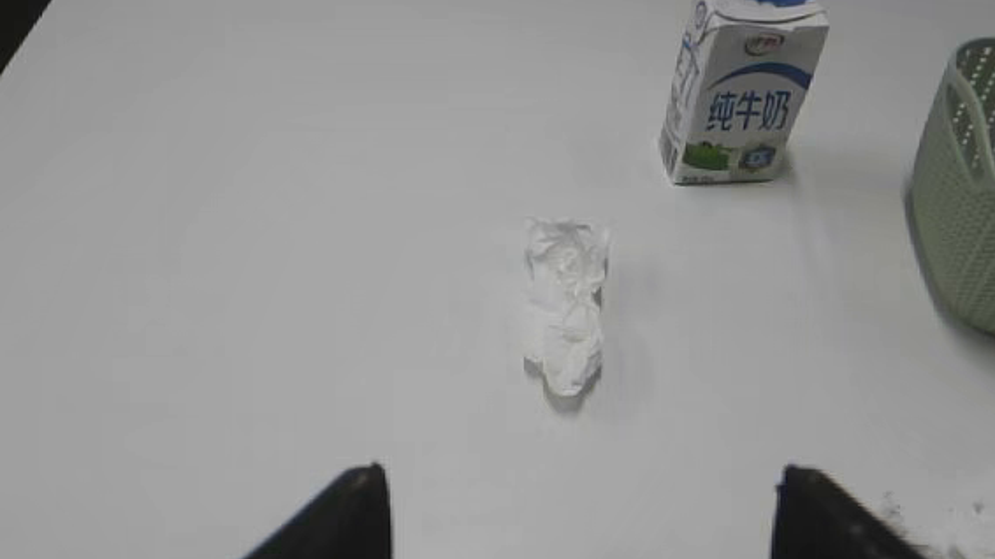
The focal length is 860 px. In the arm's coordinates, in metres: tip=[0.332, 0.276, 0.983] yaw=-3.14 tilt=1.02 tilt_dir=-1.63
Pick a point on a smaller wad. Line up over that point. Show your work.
Smaller wad: pixel (566, 304)
Spot straight below the gripper: below the image
Error right in the image: about 0.018 m
Error up in the image: about 0.200 m
Image right, in the arm's axes = (cos(yaw), sin(yaw)) = (cos(-3.14), sin(-3.14)) = (-1.000, -0.002)
Image up, in the arm's axes = (-sin(yaw), cos(yaw)) = (0.002, -1.000)
Move = error right * image right + error up * image up = 0.018 * (-1.000, -0.002) + 0.200 * (0.002, -1.000) = (-0.018, -0.200) m
Goal = tip + move = (0.332, 0.276) + (-0.018, -0.200) = (0.314, 0.076) m
Length of the move = sqrt((-0.018)^2 + (-0.200)^2) = 0.201 m
Lined up before moving (within 0.02 m)? 0.201 >= 0.02, so no
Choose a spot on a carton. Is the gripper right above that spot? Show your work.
Carton: pixel (739, 85)
Spot straight below the gripper: below the image
Error right in the image: about 0.104 m
Error up in the image: about 0.319 m
Image right, in the arm's axes = (cos(yaw), sin(yaw)) = (cos(-3.14), sin(-3.14)) = (-1.000, -0.002)
Image up, in the arm's axes = (-sin(yaw), cos(yaw)) = (0.002, -1.000)
Move = error right * image right + error up * image up = 0.104 * (-1.000, -0.002) + 0.319 * (0.002, -1.000) = (-0.103, -0.319) m
Goal = tip + move = (0.332, 0.276) + (-0.103, -0.319) = (0.229, -0.043) m
Length of the move = sqrt((-0.103)^2 + (-0.319)^2) = 0.335 m
Lined up (within 0.02 m)? 0.335 >= 0.02, so no
